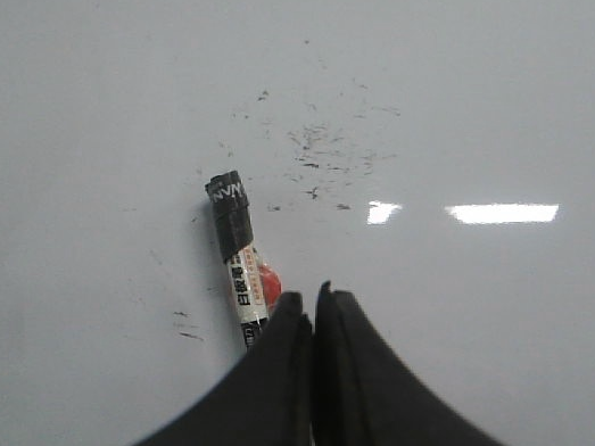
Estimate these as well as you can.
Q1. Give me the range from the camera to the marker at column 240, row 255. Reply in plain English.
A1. The marker at column 240, row 255 sits about 300 mm away.

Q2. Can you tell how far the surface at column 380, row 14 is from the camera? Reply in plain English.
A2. The camera is 330 mm from the surface at column 380, row 14.

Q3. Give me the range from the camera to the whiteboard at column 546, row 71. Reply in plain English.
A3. Roughly 322 mm from the viewpoint.

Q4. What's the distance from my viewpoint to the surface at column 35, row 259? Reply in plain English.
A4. It's about 343 mm away.

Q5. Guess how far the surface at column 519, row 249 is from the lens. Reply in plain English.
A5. 319 mm or so.

